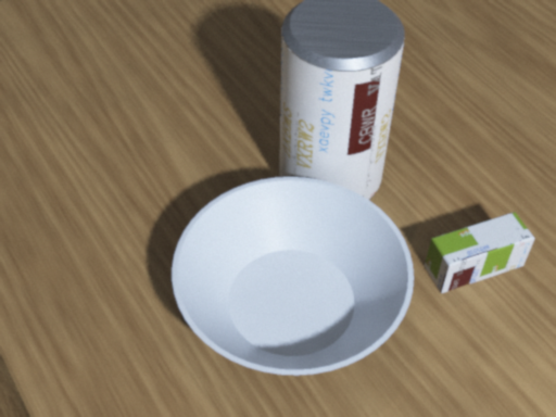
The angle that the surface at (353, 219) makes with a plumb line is 38°.
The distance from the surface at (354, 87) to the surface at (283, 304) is 13 cm.
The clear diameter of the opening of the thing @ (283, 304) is 12 cm.
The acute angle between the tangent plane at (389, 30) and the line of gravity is 90°.
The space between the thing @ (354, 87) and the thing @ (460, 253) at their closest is 6 cm.
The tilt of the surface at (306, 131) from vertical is 0°.
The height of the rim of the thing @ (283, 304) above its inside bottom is 3 cm.
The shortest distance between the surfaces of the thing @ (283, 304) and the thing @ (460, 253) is 2 cm.
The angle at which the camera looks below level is 50°.
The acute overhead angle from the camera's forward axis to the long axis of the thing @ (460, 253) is 68°.
